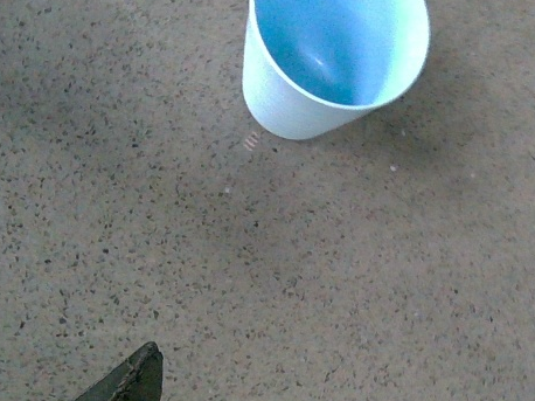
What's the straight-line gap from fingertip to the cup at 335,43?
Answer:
7.8in away.
